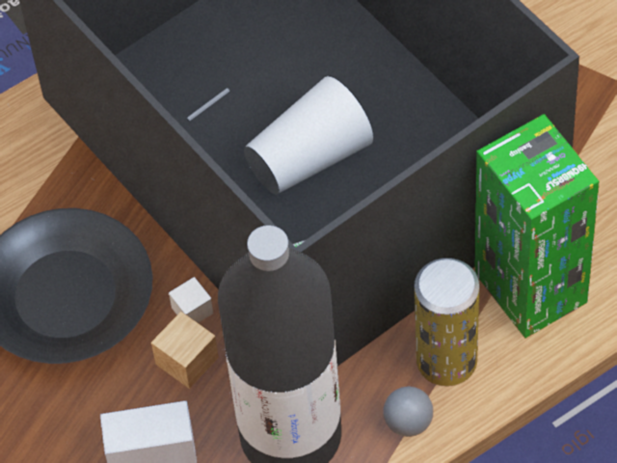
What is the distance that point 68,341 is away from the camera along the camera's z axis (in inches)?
84.69

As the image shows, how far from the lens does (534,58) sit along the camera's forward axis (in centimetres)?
208.5

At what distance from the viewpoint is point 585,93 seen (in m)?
2.272

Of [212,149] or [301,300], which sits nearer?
[301,300]

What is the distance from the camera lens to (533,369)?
2.123 metres

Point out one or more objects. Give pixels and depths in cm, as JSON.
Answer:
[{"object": "cup", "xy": [309, 137], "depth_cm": 218.1}]

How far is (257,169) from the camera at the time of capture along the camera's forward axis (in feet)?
7.232

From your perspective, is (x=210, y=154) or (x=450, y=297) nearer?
(x=450, y=297)

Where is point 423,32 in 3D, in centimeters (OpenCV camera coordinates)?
(10.6, -18.2, 224.9)

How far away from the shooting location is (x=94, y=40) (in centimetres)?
205.8

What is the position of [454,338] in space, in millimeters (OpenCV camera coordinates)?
(121, 89, 2042)

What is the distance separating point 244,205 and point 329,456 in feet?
0.810

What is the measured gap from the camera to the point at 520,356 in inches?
83.87

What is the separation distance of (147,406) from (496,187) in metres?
0.365

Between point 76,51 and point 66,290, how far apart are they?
21.9 centimetres

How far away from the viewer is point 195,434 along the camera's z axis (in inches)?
82.89

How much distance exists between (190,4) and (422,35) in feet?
0.777

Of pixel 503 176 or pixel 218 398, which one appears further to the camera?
pixel 218 398
